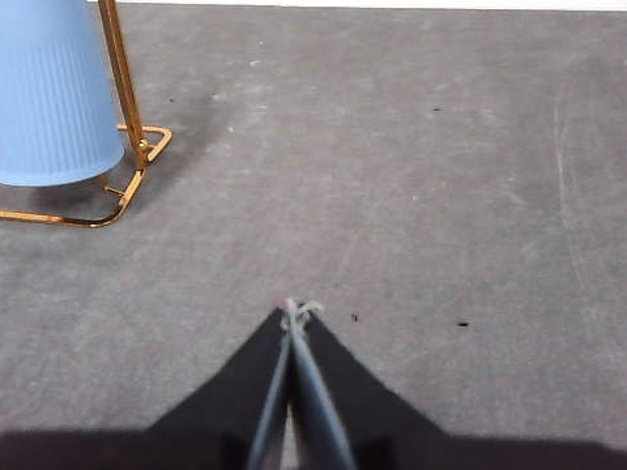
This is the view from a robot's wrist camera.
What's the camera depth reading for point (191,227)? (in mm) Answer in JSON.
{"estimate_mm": 353}
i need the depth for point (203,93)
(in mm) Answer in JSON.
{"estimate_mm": 507}
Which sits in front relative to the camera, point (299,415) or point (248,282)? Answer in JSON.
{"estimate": "point (299,415)"}
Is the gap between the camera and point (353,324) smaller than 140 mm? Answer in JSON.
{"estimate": false}
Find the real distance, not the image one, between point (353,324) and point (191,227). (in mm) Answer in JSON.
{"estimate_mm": 122}
